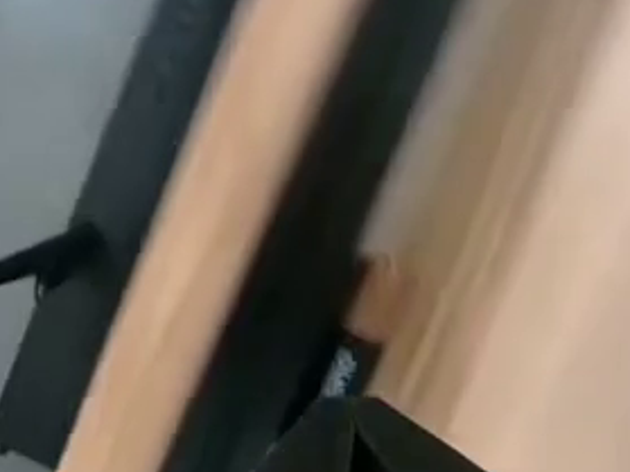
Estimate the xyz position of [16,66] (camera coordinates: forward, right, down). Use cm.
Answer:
(108.3, -43.9, -24.8)

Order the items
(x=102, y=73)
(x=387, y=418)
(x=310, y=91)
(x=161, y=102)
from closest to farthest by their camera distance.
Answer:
1. (x=387, y=418)
2. (x=310, y=91)
3. (x=161, y=102)
4. (x=102, y=73)

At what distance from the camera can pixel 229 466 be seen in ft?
0.514

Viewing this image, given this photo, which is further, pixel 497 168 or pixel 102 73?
pixel 102 73

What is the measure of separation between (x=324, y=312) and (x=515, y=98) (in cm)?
6.2

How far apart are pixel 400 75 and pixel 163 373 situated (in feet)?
0.265

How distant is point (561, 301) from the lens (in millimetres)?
161

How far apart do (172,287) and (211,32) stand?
37.7cm

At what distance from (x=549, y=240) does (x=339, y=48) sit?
6.1cm

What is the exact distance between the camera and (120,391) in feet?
0.522

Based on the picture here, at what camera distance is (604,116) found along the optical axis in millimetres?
161

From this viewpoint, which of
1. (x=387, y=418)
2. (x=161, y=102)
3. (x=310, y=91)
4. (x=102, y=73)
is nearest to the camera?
(x=387, y=418)

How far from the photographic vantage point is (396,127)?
0.531 feet

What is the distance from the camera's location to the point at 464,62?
6.48 inches

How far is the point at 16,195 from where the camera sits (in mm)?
1074

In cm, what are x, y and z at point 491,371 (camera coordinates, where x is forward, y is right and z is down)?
(16.1, 3.9, 3.0)

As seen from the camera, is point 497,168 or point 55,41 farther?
point 55,41

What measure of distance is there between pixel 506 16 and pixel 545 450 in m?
0.095

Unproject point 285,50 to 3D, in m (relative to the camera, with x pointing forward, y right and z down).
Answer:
(0.156, -0.006, -0.038)

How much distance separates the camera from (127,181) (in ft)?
1.682

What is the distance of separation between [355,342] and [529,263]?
1.64 inches

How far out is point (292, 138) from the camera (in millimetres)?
152

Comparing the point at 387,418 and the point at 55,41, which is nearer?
the point at 387,418
